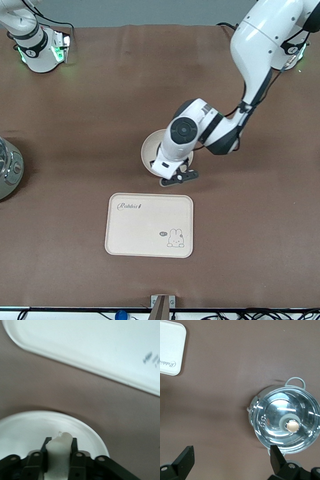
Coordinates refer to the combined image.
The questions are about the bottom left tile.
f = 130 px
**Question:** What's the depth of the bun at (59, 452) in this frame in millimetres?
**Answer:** approx. 120 millimetres

